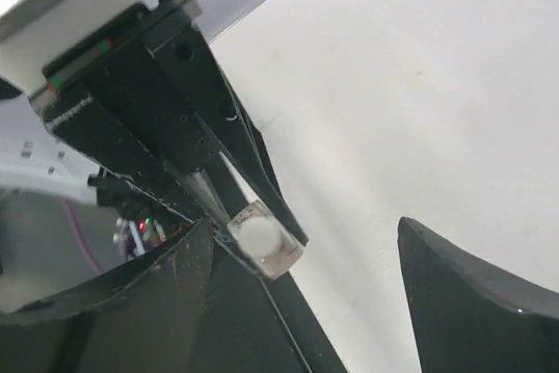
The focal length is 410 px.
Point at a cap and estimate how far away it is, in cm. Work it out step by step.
Location: (257, 236)
Edge pixels: (240, 247), (277, 227)
Span in the image = √((277 - 240)² + (247 - 227)²) = 42 px
Physical span ≈ 2.0 cm
Distance = focal length · physical span / span in the image = 410 · 2.0 / 42 = 19.5 cm
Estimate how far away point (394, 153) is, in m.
0.48
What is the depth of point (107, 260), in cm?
56.0
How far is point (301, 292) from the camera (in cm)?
45.2
